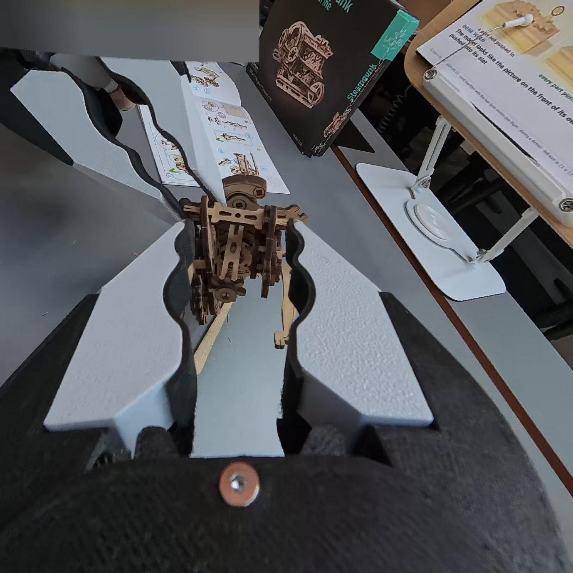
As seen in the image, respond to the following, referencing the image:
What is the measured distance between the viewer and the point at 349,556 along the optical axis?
4.9 cm

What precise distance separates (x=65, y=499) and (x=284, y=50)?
0.49 meters

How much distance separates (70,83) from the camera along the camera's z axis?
129mm

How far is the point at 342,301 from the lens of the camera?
0.306ft

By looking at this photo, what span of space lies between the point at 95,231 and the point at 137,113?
0.16 m

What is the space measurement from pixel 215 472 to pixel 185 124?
0.463 feet

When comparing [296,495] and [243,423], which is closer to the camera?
[296,495]

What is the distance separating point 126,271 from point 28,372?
0.124 feet

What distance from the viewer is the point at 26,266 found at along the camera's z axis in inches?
6.89

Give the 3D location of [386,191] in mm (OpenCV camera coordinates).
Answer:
(136, -138, 478)

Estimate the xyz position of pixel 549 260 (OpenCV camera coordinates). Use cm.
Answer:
(81.1, -9.8, 116.2)

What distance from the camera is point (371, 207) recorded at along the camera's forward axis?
437 millimetres

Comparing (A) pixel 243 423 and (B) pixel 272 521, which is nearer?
(B) pixel 272 521

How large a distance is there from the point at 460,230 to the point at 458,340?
0.739 ft

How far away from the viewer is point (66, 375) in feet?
0.22

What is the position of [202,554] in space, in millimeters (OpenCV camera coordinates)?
(-11, 34, 46)

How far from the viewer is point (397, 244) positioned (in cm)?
41.8

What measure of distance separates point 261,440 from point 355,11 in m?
0.40

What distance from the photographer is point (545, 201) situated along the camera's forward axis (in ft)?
1.02

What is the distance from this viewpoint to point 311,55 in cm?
37.8

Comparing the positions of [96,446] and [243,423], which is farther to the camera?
[243,423]
